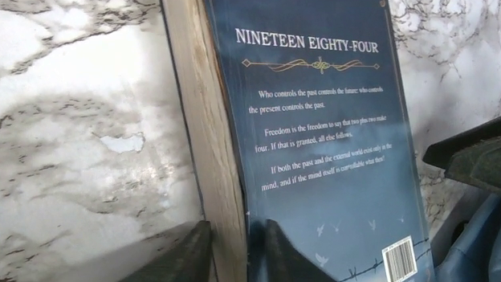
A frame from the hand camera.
Q1. How far does the TCP still need to travel forward to reach the level of the book at (283,52)? I need it in metres. A rough figure will do.
A1. About 0.07 m

Q2. Need the left-right offset of the book at (283,52) wrt the fingertips. I need it in metres. A rough figure will do.
A2. Right: 0.02 m

